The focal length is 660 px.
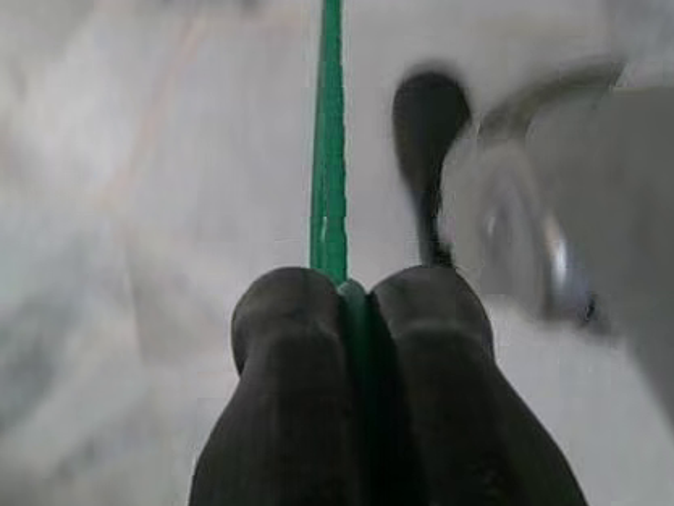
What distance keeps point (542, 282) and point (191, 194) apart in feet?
1.44

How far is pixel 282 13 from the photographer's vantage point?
1.903 ft

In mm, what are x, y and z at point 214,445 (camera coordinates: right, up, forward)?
(-13, -20, 67)

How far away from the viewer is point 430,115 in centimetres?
58.2

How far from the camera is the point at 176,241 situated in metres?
0.62

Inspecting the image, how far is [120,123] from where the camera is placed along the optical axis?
1.983 ft

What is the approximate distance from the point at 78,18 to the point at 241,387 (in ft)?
2.00

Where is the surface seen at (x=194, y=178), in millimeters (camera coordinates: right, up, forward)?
(-134, 70, 612)

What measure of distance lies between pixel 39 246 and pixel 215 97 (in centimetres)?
22.9

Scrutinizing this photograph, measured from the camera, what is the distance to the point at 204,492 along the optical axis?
61mm

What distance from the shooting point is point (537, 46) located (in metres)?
0.59

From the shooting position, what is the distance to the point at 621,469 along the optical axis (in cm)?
65.7

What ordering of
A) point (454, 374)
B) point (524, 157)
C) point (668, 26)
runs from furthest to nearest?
1. point (668, 26)
2. point (524, 157)
3. point (454, 374)

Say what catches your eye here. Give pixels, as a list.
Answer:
- thin green hanger (330, 123)

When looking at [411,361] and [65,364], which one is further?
[65,364]

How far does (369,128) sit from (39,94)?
0.31 meters

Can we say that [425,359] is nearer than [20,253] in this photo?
Yes

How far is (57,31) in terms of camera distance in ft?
1.94
